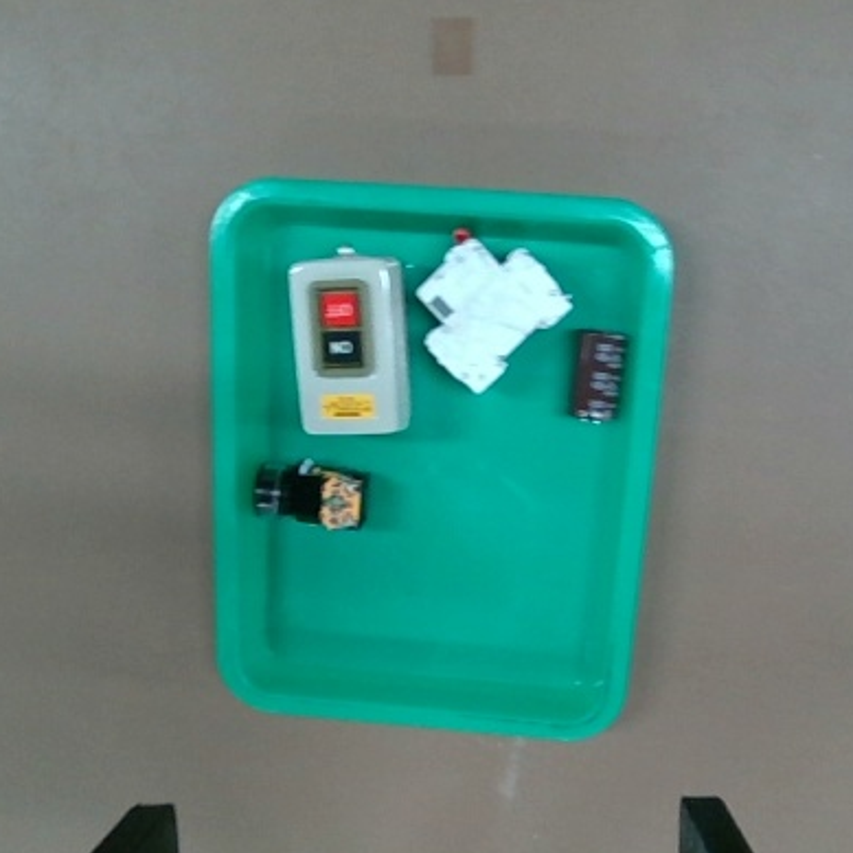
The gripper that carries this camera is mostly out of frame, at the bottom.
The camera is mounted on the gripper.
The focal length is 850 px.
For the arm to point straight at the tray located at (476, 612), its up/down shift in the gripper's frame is 5 centimeters down.
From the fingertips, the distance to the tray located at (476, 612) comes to 39 centimeters.
